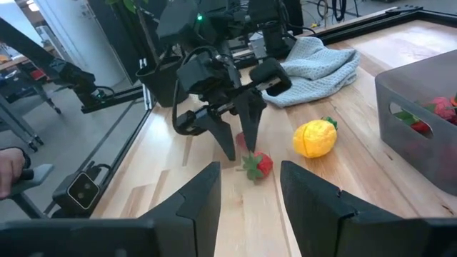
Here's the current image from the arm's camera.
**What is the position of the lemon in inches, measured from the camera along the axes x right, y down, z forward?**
4.1, 0.3, 11.2

